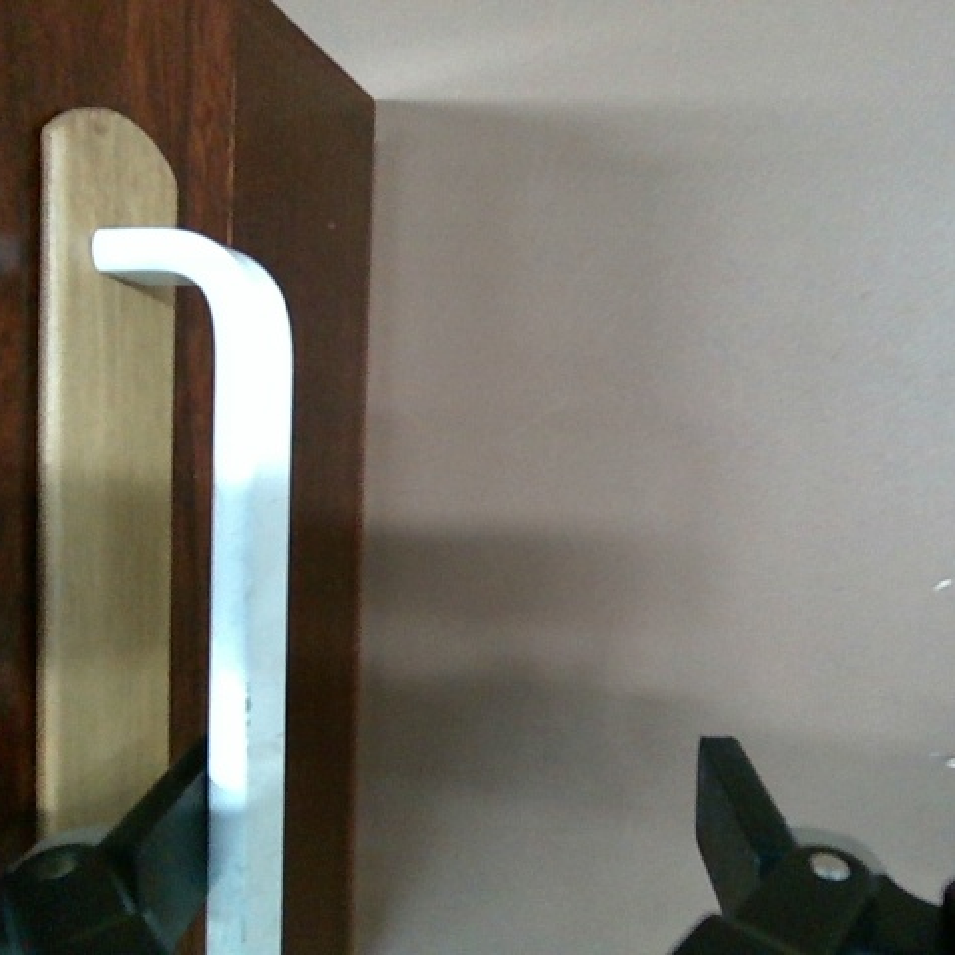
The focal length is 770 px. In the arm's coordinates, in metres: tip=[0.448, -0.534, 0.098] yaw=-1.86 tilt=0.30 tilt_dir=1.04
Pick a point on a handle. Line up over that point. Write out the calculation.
Handle: pixel (148, 257)
Spot straight below the gripper: (578, 660)
Error right in the image ≈ -0.046 m
Error up in the image ≈ 0.105 m
Image right, in the arm's axes = (cos(yaw), sin(yaw)) = (cos(-1.86), sin(-1.86)) = (-0.285, -0.958)
Image up, in the arm's axes = (-sin(yaw), cos(yaw)) = (0.958, -0.285)
Move = error right · image right + error up · image up = -0.046 · (-0.285, -0.958) + 0.105 · (0.958, -0.285) = (0.114, 0.014) m
Goal = tip + move = (0.448, -0.534) + (0.114, 0.014) = (0.562, -0.520) m
Length of the move = √(0.114² + 0.014²) = 0.115 m
Already lined up (within 0.02 m)? 0.115 ≥ 0.02, so no
